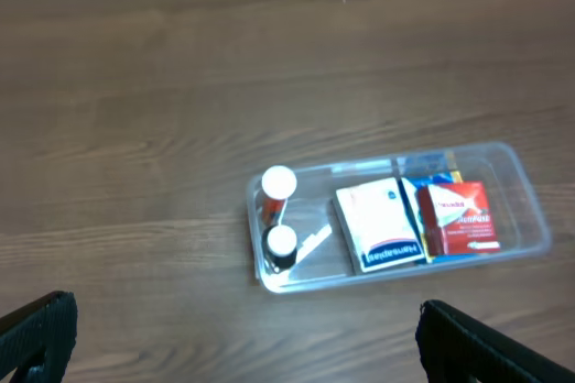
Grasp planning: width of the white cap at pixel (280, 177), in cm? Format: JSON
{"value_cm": 3.4}

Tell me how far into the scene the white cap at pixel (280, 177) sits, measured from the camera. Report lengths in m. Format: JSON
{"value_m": 0.360}

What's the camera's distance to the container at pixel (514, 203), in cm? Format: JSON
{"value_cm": 44.9}

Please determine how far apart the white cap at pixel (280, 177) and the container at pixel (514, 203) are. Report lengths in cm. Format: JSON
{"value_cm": 32.0}

